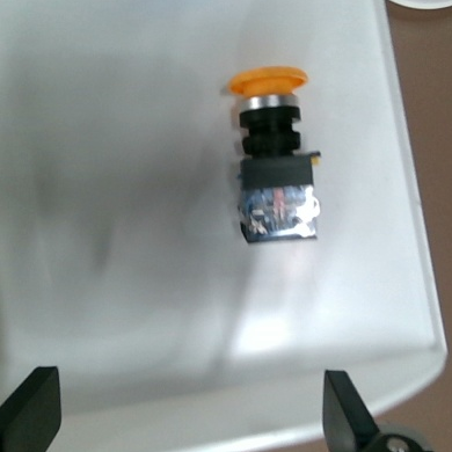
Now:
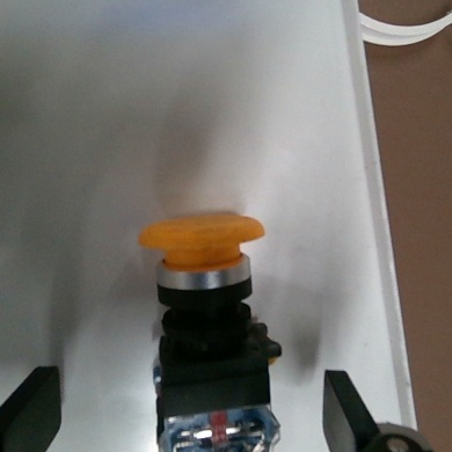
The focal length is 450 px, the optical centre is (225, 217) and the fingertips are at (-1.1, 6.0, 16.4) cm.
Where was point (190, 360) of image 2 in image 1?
[259, 156]
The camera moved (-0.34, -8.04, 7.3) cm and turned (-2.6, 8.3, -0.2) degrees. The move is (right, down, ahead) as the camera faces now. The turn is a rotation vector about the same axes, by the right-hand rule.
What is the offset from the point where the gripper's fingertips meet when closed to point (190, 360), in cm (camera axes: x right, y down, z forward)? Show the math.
Same point in image 1: (259, 156)
Lens distortion: small
Corrected for the turn = (259, 156) rotated by (2.6, -8.3, 0.2) degrees = (194, 135)
Shift in y = 135 − 360 = -225 px
Pixels from centre = 135 − 217 = -82 px
Depth = (focal length × move down − pixels from centre × move ahead) ÷ shift = (450 × (-8.04) − (-82) × 7.3) ÷ (-225) = (-3618 − (-598.6)) ÷ (-225) = -3019.4 ÷ (-225) = 13.4 cm
Right of the camera = (x − centre x) × depth ÷ focal length = (190 − 225) × 13.4 ÷ 450 = -1.0 cm
Down from the camera = (y − centre y) × depth ÷ focal length = (360 − 217) × 13.4 ÷ 450 = 4.3 cm
Offset = (right, down, depth) − fingertips = (-1.0, 4.3, 13.4) − (-1.1, 6.0, 16.4) = (0.1, -1.7, -3.0) cm
Would the fingertips close on that exact spot? no
